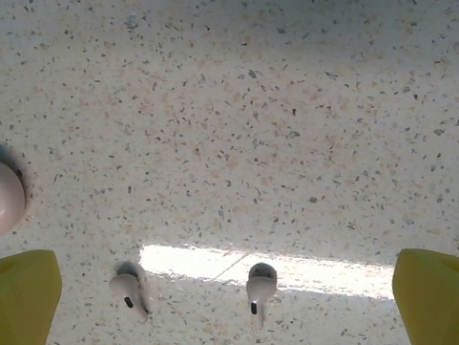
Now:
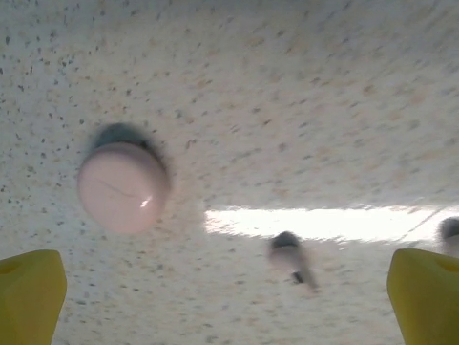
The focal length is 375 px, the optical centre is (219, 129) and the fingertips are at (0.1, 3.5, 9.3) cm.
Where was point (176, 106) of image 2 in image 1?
[49, 144]
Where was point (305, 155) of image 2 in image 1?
[147, 198]
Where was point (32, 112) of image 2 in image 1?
out of view
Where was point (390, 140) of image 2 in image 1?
[211, 193]
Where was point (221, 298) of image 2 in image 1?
[71, 318]
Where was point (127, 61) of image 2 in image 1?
[13, 101]
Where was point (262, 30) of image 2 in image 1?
[121, 92]
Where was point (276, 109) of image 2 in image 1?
[127, 157]
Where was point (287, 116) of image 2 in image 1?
[135, 164]
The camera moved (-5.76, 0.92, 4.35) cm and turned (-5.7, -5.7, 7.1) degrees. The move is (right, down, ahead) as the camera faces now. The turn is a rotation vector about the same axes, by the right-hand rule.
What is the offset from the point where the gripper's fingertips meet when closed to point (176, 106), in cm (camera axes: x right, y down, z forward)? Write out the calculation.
Same point in image 1: (49, 144)
Lens distortion: small
Without the rotation = (49, 144) rotated by (5.7, 5.7, -7.1) degrees = (93, 125)
Shift in x = 93 − 176 = -83 px
Pixels from centre = 93 − 219 = -126 px
Depth = (focal length × move right − pixels from centre × move ahead) / shift = (375 × (-5.76) − (-126) × 4.35) / (-83) = (-2160 − (-548.1)) / (-83) = -1611.9 / (-83) = 19.4 cm
Right of the camera = (x − centre x) × depth / focal length = (176 − 219) × 19.4 / 375 = -2.2 cm
Down from the camera = (y − centre y) × depth / focal length = (106 − 129) × 19.4 / 375 = -1.2 cm
From the fingertips = (right, down, depth) − fingertips = (-2.2, -1.2, 19.4) − (0.1, 3.5, 9.3) = (-2.3, -4.7, 10.1) cm
If I closed now, would that point be between the fingertips? no
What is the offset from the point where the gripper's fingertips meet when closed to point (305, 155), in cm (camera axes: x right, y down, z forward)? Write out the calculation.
Same point in image 1: (147, 198)
Lens distortion: small
Without the rotation = (147, 198) rotated by (5.7, 5.7, -7.1) degrees = (192, 165)
Shift in x = 192 − 305 = -113 px
Pixels from centre = 192 − 219 = -27 px
Depth = (focal length × move right − pixels from centre × move ahead) / shift = (375 × (-5.76) − (-27) × 4.35) / (-113) = (-2160 − (-117.45)) / (-113) = -2042.55 / (-113) = 18.1 cm
Right of the camera = (x − centre x) × depth / focal length = (305 − 219) × 18.1 / 375 = 4.2 cm
Down from the camera = (y − centre y) × depth / focal length = (155 − 129) × 18.1 / 375 = 1.3 cm
From the fingertips = (right, down, depth) − fingertips = (4.2, 1.3, 18.1) − (0.1, 3.5, 9.3) = (4.1, -2.2, 8.8) cm
If I closed now, would that point be between the fingertips? no
